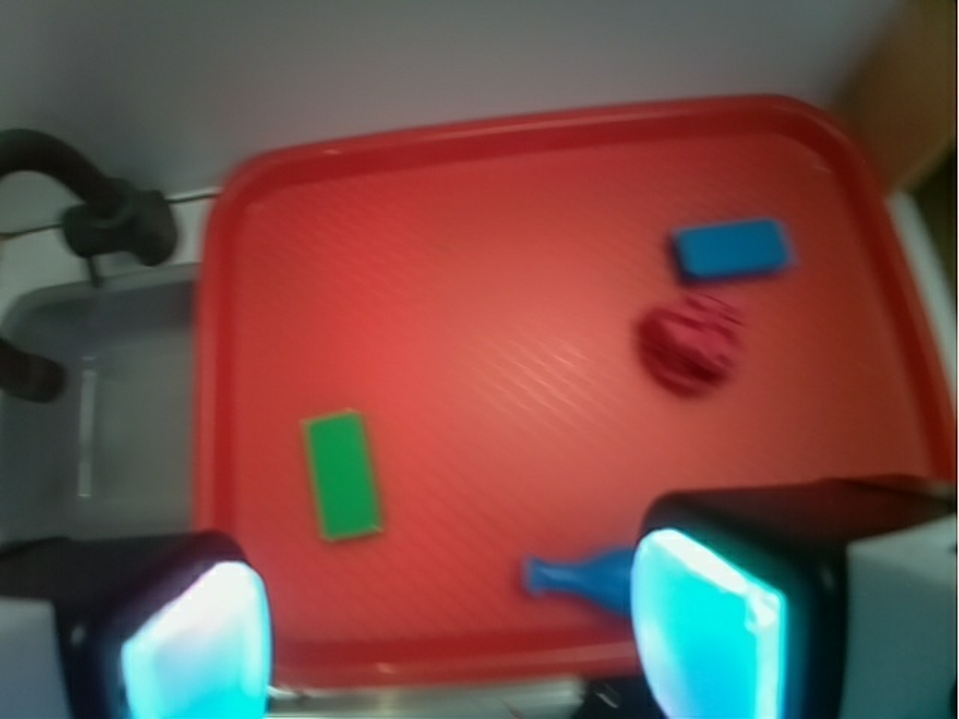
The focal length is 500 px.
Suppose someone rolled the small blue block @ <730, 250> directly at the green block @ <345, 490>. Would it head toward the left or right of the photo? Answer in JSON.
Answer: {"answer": "left"}
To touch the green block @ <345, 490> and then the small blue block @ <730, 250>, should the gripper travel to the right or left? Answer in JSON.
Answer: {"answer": "right"}
